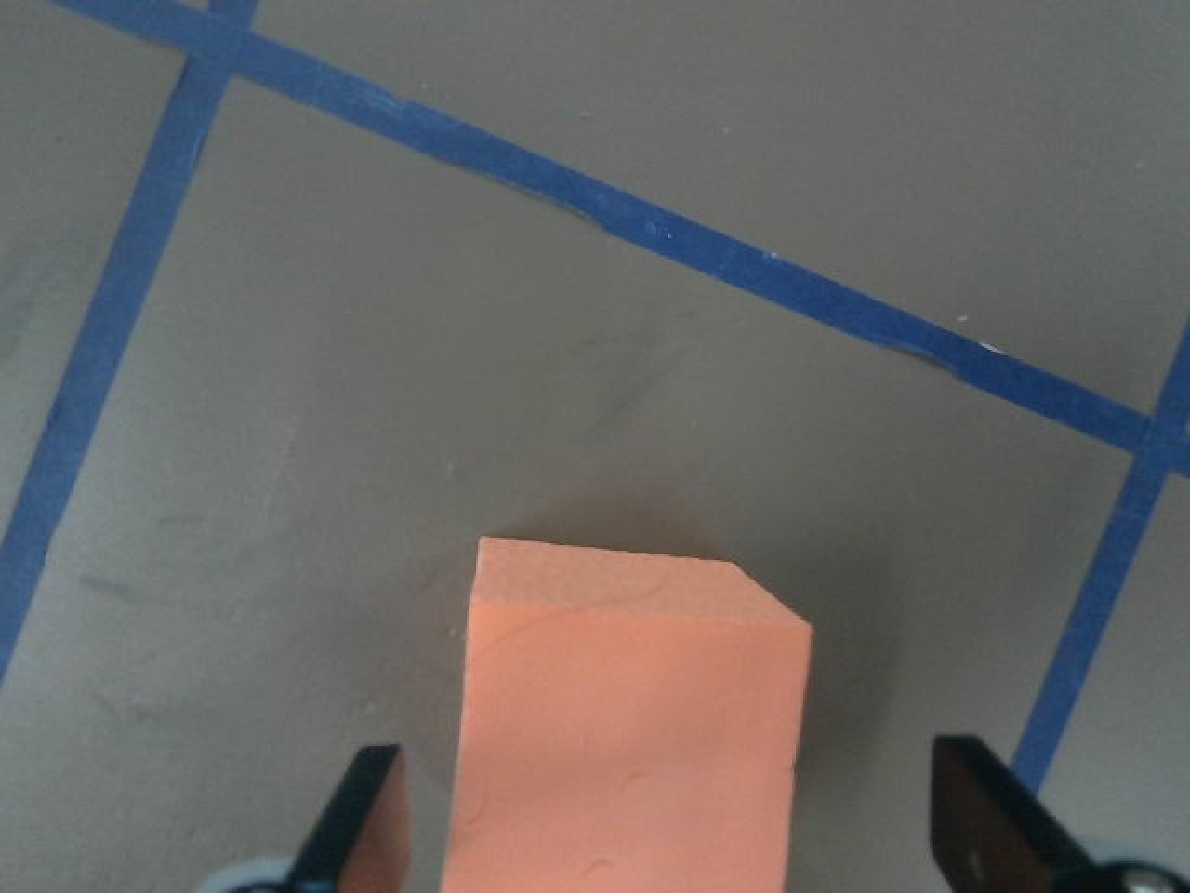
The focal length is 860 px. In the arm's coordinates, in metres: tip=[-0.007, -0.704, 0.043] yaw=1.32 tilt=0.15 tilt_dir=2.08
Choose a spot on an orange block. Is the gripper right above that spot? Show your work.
Orange block: pixel (634, 687)
Spot straight below the gripper: (662, 760)
Gap right in the picture ≈ -0.007 m
Gap up in the picture ≈ 0.019 m
Picture right, in the arm's axes = (cos(yaw), sin(yaw)) = (cos(1.32), sin(1.32)) = (0.248, 0.969)
Picture up, in the arm's axes = (-sin(yaw), cos(yaw)) = (-0.969, 0.248)
Move = gap right · picture right + gap up · picture up = -0.007 · (0.248, 0.969) + 0.019 · (-0.969, 0.248) = (-0.020, -0.002) m
New position = tip + move = (-0.007, -0.704) + (-0.020, -0.002) = (-0.027, -0.706) m
Length of the move = √((-0.020)² + (-0.002)²) = 0.02010 m
Lined up (within 0.02 m)? 0.02010 ≥ 0.02, so no
